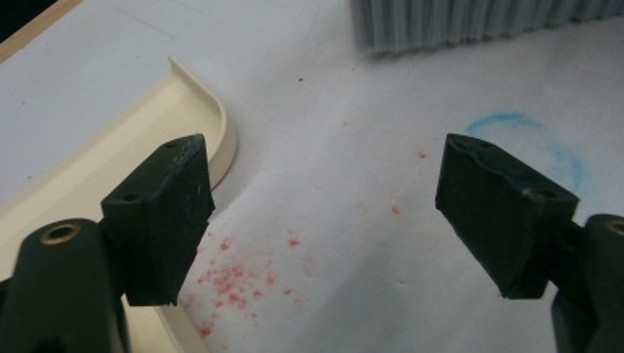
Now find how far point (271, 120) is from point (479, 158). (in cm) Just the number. 12.4
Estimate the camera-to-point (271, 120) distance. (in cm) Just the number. 19.2
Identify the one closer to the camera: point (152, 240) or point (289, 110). point (152, 240)
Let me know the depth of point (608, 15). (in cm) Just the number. 16.9
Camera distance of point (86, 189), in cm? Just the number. 20.1
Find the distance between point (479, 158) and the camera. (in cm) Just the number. 9.0
